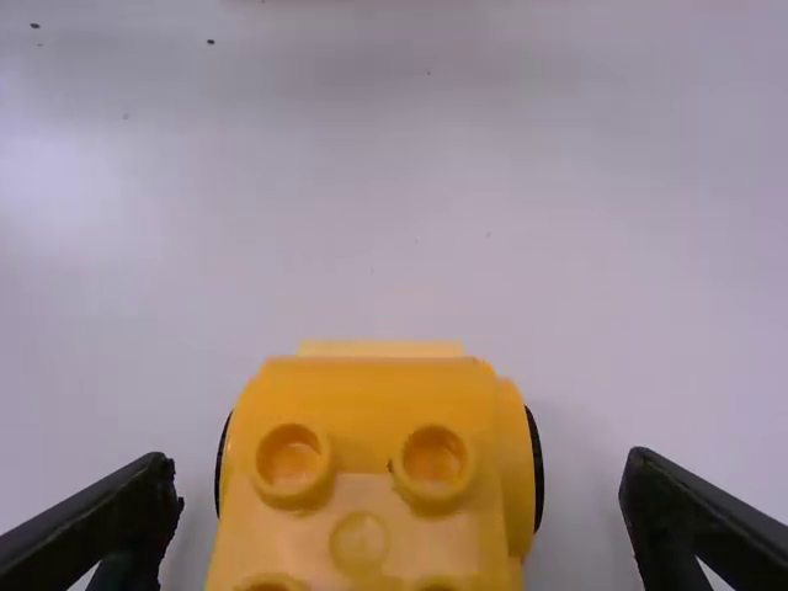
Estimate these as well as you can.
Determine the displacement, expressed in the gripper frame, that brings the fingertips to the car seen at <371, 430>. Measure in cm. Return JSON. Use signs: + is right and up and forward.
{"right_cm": -0.4, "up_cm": 2.7, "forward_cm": -1.7}
